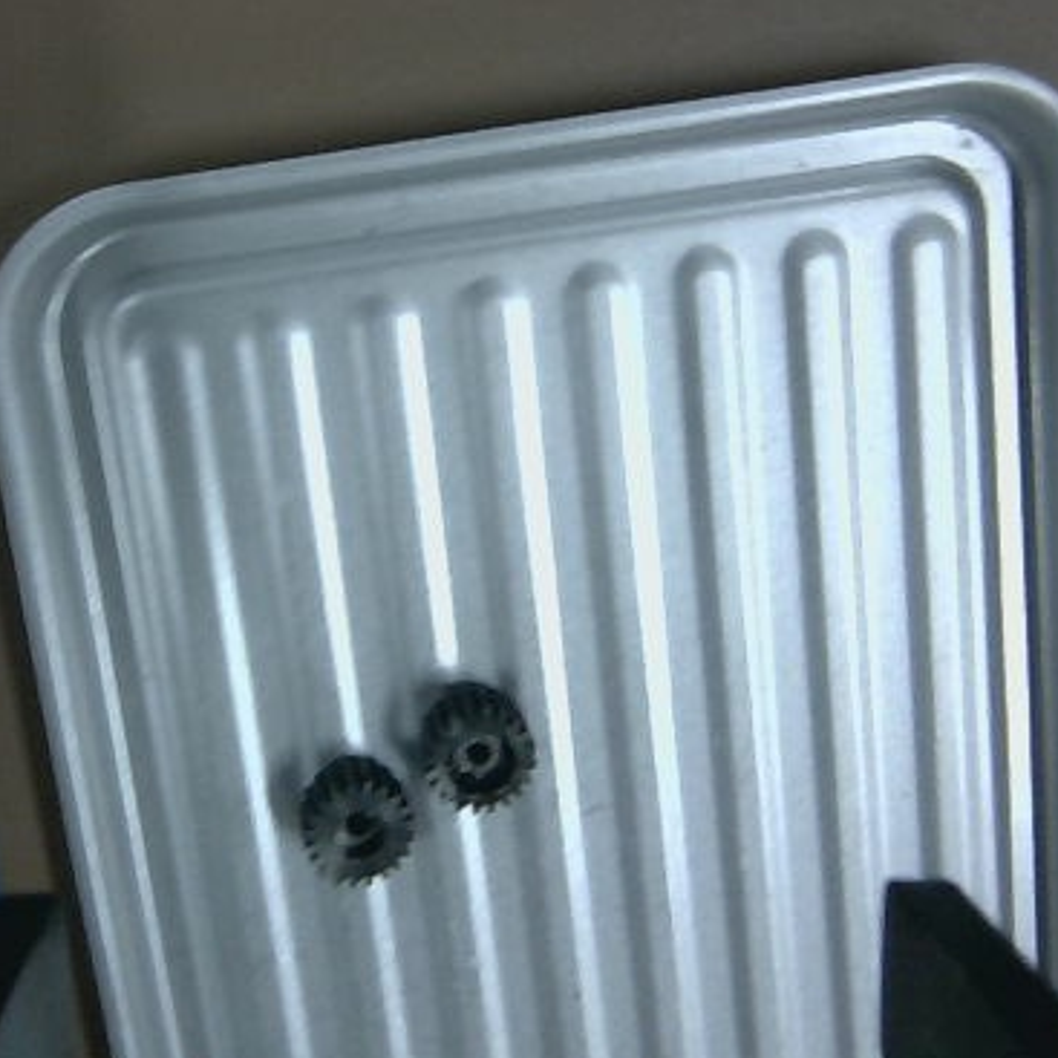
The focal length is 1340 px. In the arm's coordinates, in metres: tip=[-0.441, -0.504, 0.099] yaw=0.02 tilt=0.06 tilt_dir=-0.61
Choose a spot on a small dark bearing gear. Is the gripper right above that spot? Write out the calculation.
Small dark bearing gear: pixel (356, 814)
Where the gripper would land: (406, 658)
Offset right in the picture ≈ -0.012 m
Offset up in the picture ≈ -0.030 m
Picture right, in the arm's axes = (cos(yaw), sin(yaw)) = (cos(0.02), sin(0.02)) = (1.000, 0.020)
Picture up, in the arm's axes = (-sin(yaw), cos(yaw)) = (-0.020, 1.000)
Move = offset right × picture right + offset up × picture up = -0.012 × (1.000, 0.020) + (-0.030) × (-0.020, 1.000) = (-0.011, -0.030) m
New position = tip + move = (-0.441, -0.504) + (-0.011, -0.030) = (-0.452, -0.534) m
Length of the move = √((-0.011)² + (-0.030)²) = 0.032 m
Lined up (within 0.02 m)? 0.032 ≥ 0.02, so no
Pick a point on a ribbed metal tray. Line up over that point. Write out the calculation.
Ribbed metal tray: pixel (690, 425)
Where the gripper would land: (406, 658)
Offset right in the picture ≈ 0.055 m
Offset up in the picture ≈ 0.045 m
Picture right, in the arm's axes = (cos(yaw), sin(yaw)) = (cos(0.02), sin(0.02)) = (1.000, 0.020)
Picture up, in the arm's axes = (-sin(yaw), cos(yaw)) = (-0.020, 1.000)
Move = offset right × picture right + offset up × picture up = 0.055 × (1.000, 0.020) + 0.045 × (-0.020, 1.000) = (0.054, 0.046) m
New position = tip + move = (-0.441, -0.504) + (0.054, 0.046) = (-0.387, -0.458) m
Length of the move = √(0.054² + 0.046²) = 0.071 m
Lined up already (within 0.02 m)? 0.071 ≥ 0.02, so no
